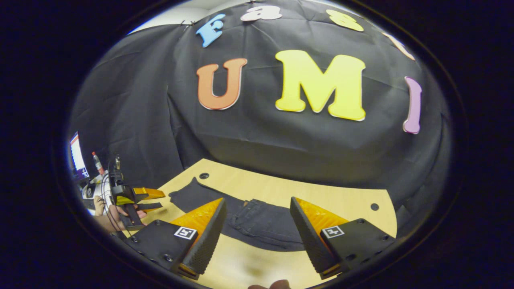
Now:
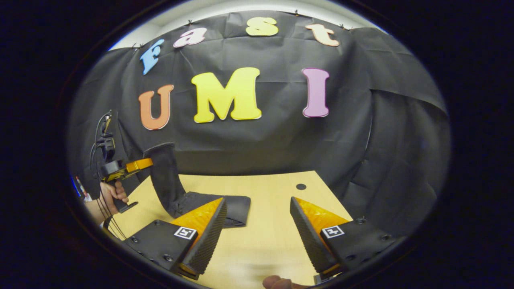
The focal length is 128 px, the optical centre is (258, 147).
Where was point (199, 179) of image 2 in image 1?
[264, 179]
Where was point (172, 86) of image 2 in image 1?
[245, 61]
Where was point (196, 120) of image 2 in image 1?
[278, 106]
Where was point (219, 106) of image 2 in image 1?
[314, 95]
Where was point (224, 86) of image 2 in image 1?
[322, 71]
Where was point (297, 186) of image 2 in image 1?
[371, 205]
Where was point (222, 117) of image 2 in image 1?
[317, 109]
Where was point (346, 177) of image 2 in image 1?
[403, 200]
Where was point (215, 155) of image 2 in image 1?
[295, 155]
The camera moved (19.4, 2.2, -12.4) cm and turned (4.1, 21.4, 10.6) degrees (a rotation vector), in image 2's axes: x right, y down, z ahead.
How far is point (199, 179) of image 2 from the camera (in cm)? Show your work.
In image 1: (264, 179)
Lens distortion: too large to triangulate
Depth ≈ 68.0 cm
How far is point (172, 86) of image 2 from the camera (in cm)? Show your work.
In image 1: (245, 61)
Lens distortion: too large to triangulate
Depth ≈ 51.8 cm
